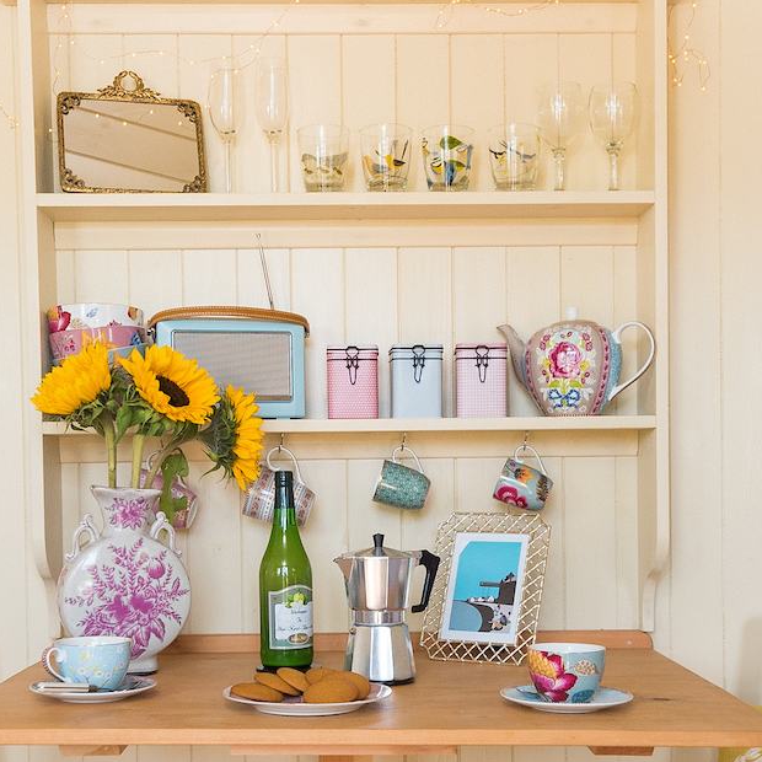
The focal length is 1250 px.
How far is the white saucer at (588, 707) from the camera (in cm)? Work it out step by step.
Endpoints: (501, 697), (630, 702)
Physical size ~ 18.2 cm
Size in the image = sqrt((630 - 501)**2 + (702 - 697)**2) = 129 px
Depth = focal length * physical size / size in the image = 1250 * 18.2 / 129 = 176.4 cm
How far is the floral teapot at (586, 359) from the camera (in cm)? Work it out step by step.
Endpoints: (513, 369), (656, 350)
Physical size ~ 25.3 cm
Size in the image = sqrt((656 - 513)**2 + (369 - 350)**2) = 144 px
Depth = focal length * physical size / size in the image = 1250 * 25.3 / 144 = 219.6 cm
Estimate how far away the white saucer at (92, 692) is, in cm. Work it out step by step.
Endpoints: (32, 692), (155, 688)
Physical size ~ 18.7 cm
Size in the image = sqrt((155 - 32)**2 + (692 - 688)**2) = 123 px
Depth = focal length * physical size / size in the image = 1250 * 18.7 / 123 = 190.0 cm
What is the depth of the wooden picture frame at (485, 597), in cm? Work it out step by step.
Endpoints: (485, 513), (485, 662)
Physical size ~ 26.0 cm
Size in the image = 662 - 513 = 149 px
Depth = focal length * physical size / size in the image = 1250 * 26.0 / 149 = 218.1 cm
